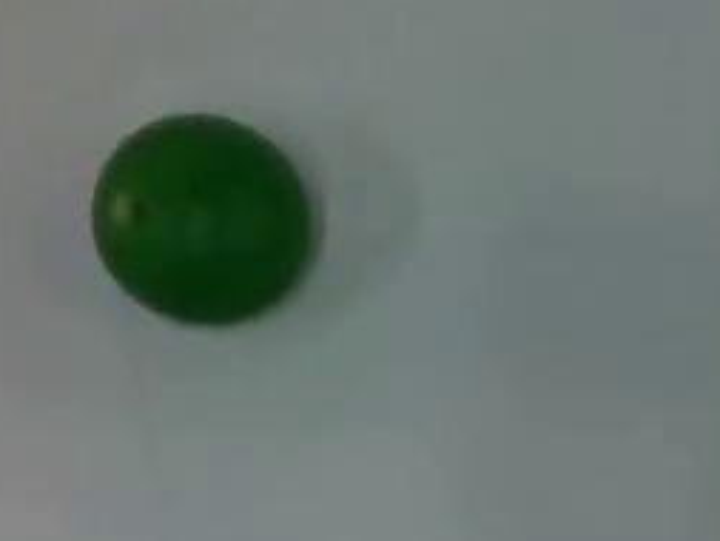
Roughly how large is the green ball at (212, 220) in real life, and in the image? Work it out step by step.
Actual span ~ 4.5 cm
Edge pixels: (92, 220), (317, 220)
Span in the image = 317 - 92 = 225 px
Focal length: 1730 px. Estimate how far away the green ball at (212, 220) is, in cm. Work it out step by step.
Depth = focal length * actual span / span in the image = 1730 * 4.5 / 225 = 34.6 cm
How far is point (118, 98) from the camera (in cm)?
40.0
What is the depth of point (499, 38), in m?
0.398
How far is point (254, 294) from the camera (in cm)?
36.2
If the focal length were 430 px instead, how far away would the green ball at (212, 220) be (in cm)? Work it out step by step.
Depth = focal length * actual span / span in the image = 430 * 4.5 / 225 = 8.6 cm
